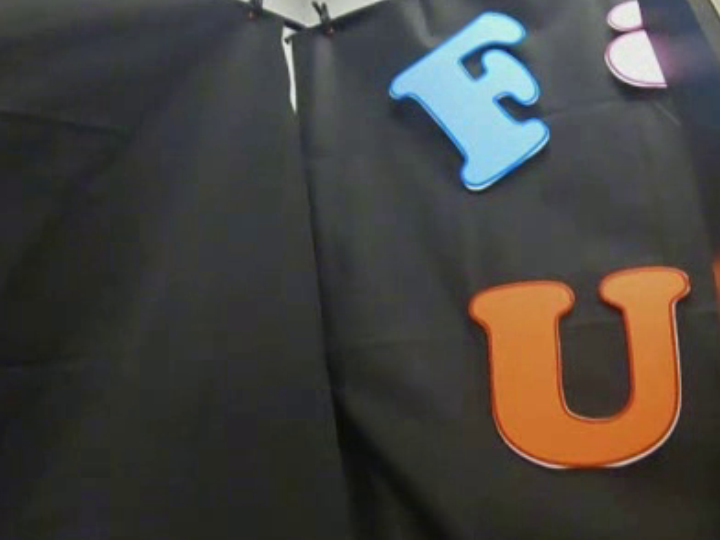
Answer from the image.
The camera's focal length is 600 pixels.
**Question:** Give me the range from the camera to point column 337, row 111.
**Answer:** It's about 1050 millimeters away.

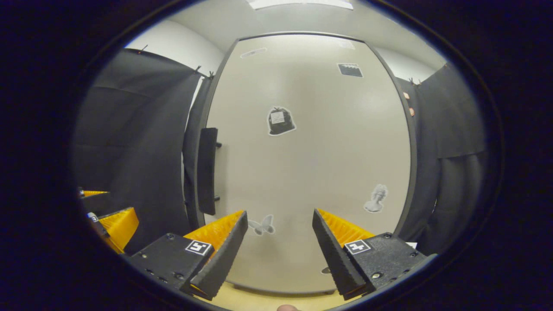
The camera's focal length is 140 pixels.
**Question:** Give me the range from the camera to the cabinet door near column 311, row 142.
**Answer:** It's about 194 millimeters away.

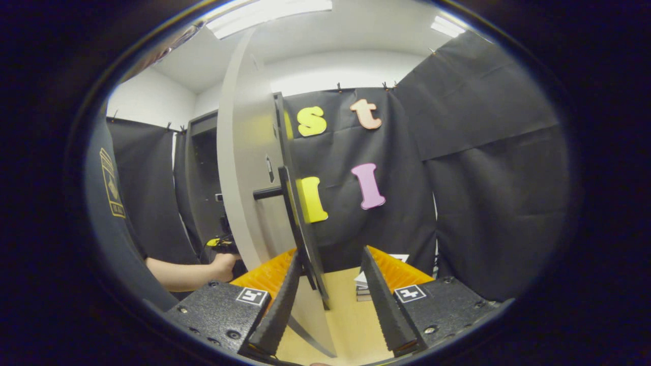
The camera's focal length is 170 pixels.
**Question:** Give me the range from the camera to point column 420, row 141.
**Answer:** It's about 1102 millimeters away.

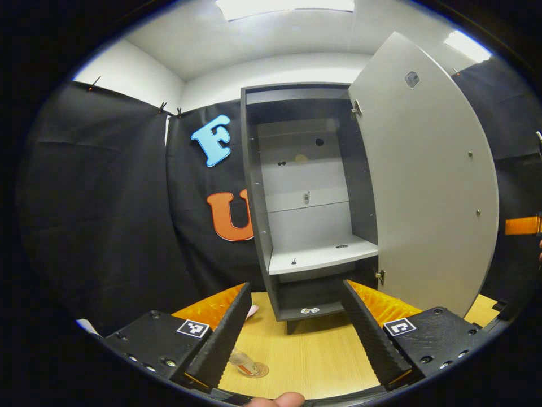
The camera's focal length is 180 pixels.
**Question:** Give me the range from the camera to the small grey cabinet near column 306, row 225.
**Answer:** It's about 721 millimeters away.

